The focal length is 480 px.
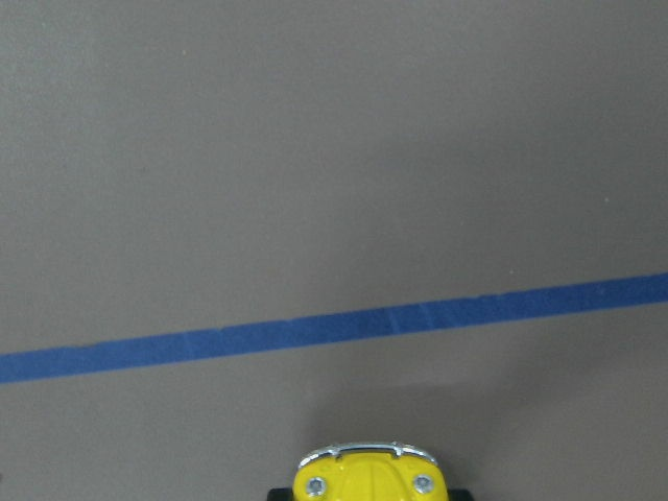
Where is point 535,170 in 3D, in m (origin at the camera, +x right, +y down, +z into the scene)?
(0.073, -0.030, 0.176)

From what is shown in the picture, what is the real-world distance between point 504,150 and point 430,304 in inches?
2.44

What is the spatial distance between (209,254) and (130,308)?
3.3cm

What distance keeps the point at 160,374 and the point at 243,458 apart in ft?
0.136

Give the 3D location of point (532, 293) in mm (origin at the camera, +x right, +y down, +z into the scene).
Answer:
(71, 15, 173)

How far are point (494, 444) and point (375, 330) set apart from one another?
5.8 cm

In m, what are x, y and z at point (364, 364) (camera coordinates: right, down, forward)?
(0.011, 0.040, 0.171)

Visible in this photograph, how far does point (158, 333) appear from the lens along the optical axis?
170mm

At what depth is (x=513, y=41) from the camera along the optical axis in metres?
0.178

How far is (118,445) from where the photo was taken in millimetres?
168

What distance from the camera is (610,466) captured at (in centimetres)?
17.1

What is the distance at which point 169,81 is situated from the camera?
0.574ft

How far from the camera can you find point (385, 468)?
0.456 feet

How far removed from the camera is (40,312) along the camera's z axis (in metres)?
0.170

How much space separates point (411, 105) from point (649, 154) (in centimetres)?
8.9

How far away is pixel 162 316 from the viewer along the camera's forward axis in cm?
17.0

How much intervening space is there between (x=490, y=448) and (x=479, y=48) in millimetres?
144

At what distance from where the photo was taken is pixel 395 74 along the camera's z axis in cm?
17.6
